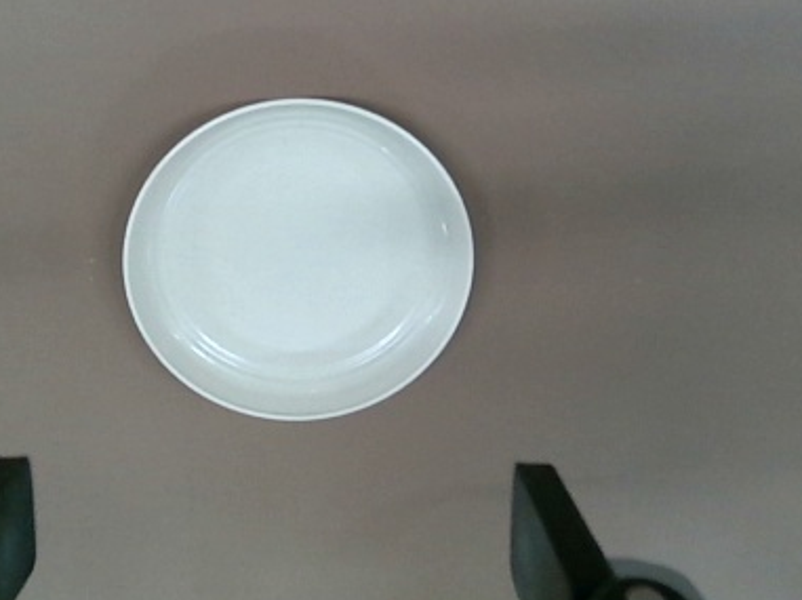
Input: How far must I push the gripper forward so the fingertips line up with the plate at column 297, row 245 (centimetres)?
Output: Around 31.4 centimetres
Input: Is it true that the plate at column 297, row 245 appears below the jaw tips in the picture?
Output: No
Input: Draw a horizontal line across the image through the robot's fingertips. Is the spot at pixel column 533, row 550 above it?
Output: No
